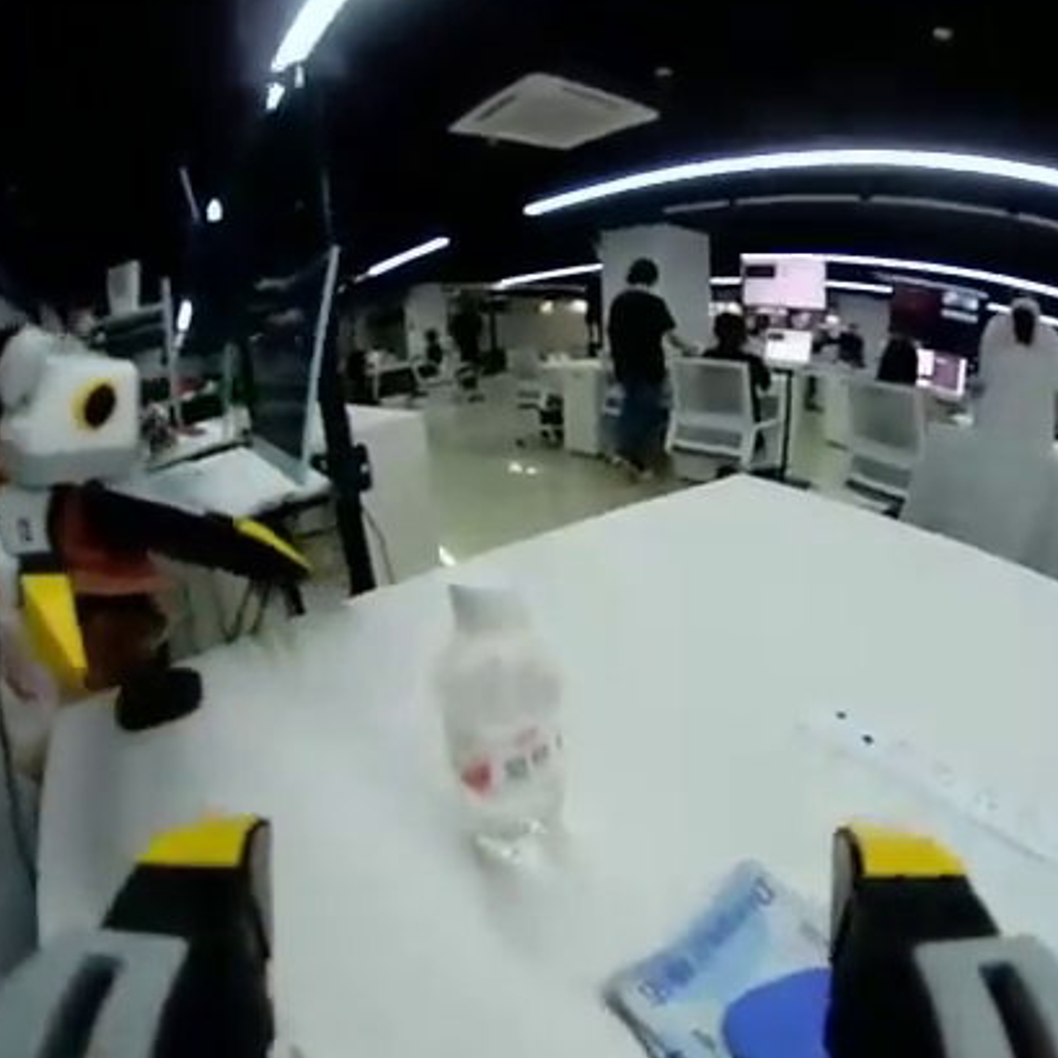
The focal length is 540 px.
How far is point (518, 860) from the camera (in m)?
0.297
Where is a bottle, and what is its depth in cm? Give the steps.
Position in the image: (497, 673)
Opposite edges: (444, 721), (558, 717)
Size in the image = √((558 − 444)² + (721 − 717)²) = 114 px
Real size ≈ 5.5 cm
Depth = focal length × real size ÷ size in the image = 540 × 5.5 ÷ 114 = 26.1 cm
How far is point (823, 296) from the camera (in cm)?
261.4
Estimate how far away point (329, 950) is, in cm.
23.4
